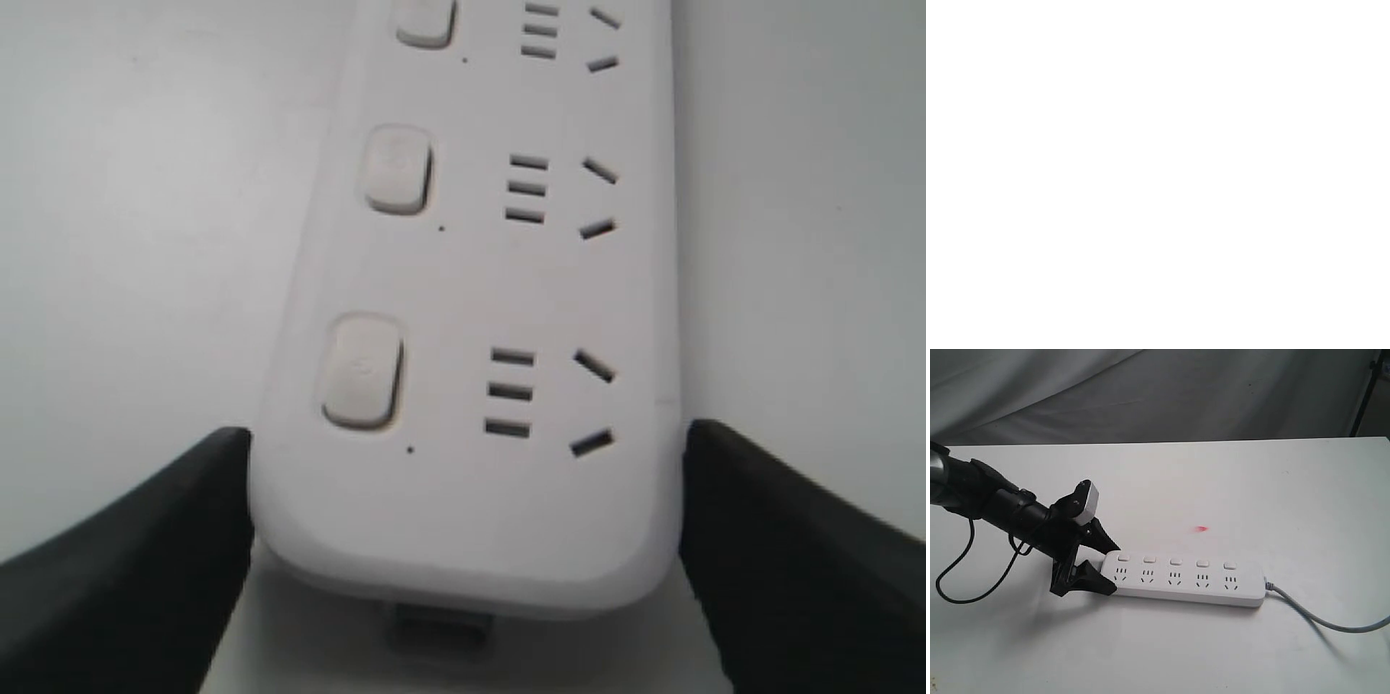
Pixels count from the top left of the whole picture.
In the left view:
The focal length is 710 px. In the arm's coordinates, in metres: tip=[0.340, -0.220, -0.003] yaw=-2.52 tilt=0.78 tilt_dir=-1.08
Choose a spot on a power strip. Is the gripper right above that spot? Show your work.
Power strip: at (492, 289)
Where the gripper would land: (470, 504)
Offset right in the picture ~ 0.003 m
Offset up in the picture ~ 0.035 m
Picture right, in the arm's axes = (cos(yaw), sin(yaw)) = (cos(-2.52), sin(-2.52)) = (-0.813, -0.582)
Picture up, in the arm's axes = (-sin(yaw), cos(yaw)) = (0.582, -0.813)
Move = offset right * picture right + offset up * picture up = 0.003 * (-0.813, -0.582) + 0.035 * (0.582, -0.813) = (0.018, -0.030) m
Target = tip + move = (0.340, -0.220) + (0.018, -0.030) = (0.358, -0.250) m
Distance to move = sqrt(0.018**2 + (-0.030)**2) = 0.035 m
Lined up (within 0.02 m)? 0.035 >= 0.02, so no
